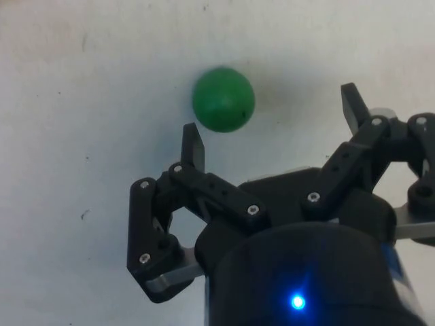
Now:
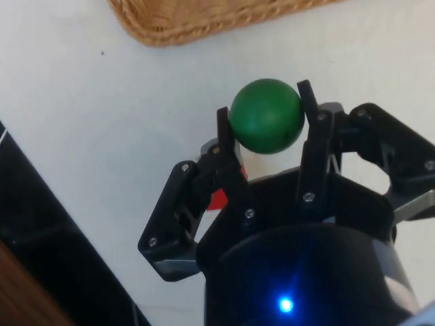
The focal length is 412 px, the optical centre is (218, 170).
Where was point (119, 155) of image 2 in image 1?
out of view
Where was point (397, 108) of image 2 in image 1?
out of view
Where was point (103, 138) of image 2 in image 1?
out of view
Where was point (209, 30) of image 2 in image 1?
out of view
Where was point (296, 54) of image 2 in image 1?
out of view
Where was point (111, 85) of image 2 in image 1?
out of view
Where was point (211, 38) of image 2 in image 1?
out of view
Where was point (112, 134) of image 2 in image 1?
out of view
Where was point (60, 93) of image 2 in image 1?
out of view
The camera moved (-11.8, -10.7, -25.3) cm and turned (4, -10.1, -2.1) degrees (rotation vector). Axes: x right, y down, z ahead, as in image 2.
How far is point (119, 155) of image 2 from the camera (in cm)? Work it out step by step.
Match in image 1: out of view, so can't triangulate
Depth ≈ 51.8 cm
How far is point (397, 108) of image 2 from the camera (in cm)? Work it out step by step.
Match in image 1: out of view, so can't triangulate
Depth ≈ 43.7 cm
